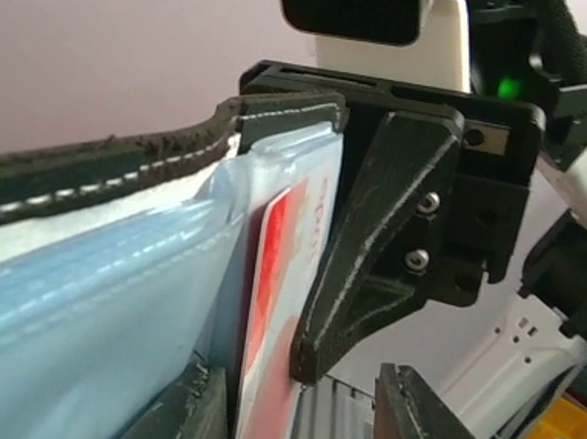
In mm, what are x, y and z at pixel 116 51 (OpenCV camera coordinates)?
(-217, -206, 725)

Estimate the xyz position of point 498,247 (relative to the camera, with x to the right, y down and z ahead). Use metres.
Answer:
(0.067, 0.009, 0.195)

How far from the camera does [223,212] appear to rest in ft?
0.288

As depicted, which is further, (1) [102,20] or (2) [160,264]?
(1) [102,20]

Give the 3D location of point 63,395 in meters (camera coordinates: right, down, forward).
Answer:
(-0.025, 0.019, 0.066)

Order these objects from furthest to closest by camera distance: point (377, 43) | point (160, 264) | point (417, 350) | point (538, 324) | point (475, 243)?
1. point (417, 350)
2. point (538, 324)
3. point (475, 243)
4. point (377, 43)
5. point (160, 264)

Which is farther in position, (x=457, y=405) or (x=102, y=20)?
(x=102, y=20)

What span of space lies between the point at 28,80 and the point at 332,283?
71.9cm

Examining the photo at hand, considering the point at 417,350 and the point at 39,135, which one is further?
the point at 417,350

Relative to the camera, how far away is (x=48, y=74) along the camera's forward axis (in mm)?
741

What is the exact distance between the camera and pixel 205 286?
0.278ft

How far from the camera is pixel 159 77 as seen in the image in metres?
0.732

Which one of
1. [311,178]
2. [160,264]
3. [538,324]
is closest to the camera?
[160,264]

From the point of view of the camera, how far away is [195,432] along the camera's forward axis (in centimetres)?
8.0

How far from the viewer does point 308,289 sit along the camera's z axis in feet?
0.456

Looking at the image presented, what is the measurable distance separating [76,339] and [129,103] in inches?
28.34

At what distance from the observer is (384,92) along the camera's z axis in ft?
0.615

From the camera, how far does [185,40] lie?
2.343 ft

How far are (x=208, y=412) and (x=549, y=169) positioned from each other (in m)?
0.311

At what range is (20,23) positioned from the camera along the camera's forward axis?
0.722m

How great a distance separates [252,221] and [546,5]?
21.3 cm

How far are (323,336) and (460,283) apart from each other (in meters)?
0.080

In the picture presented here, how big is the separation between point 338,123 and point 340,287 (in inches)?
1.52
